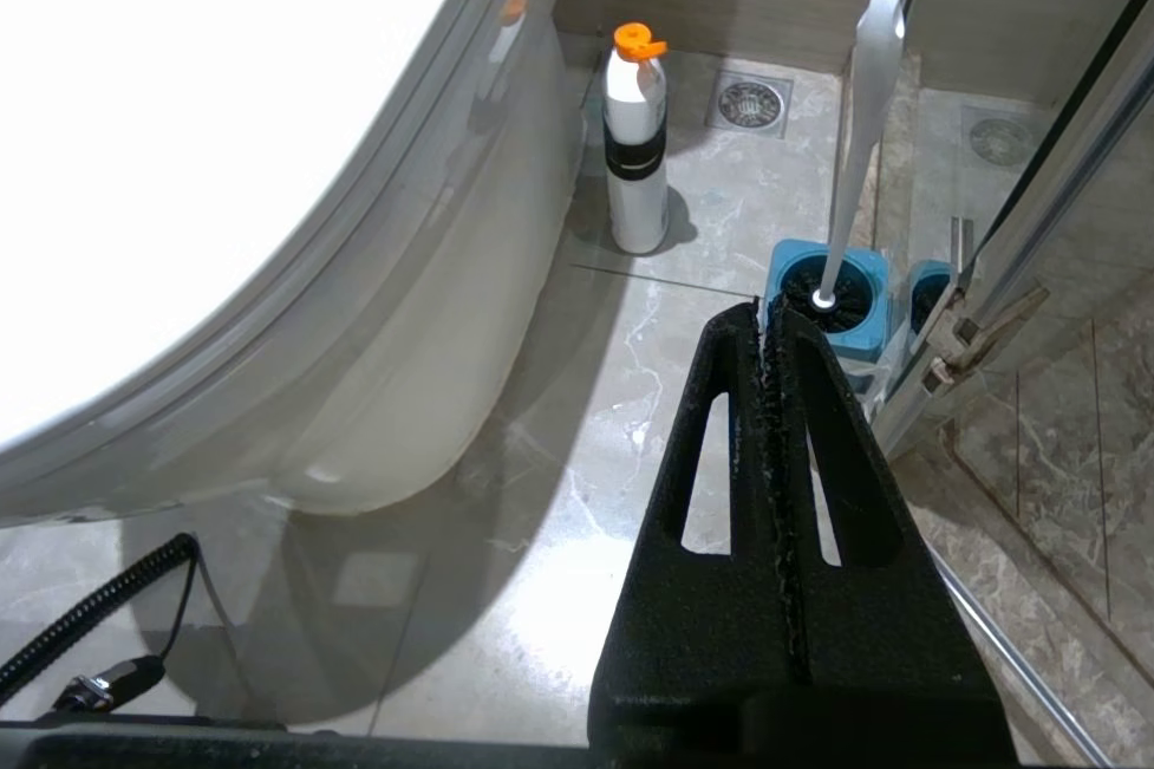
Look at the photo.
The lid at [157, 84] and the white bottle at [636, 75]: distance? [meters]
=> 0.36
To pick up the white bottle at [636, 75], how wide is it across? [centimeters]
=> 5
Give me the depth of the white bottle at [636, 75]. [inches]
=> 25
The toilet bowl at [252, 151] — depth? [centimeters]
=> 35
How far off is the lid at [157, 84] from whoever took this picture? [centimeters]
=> 37
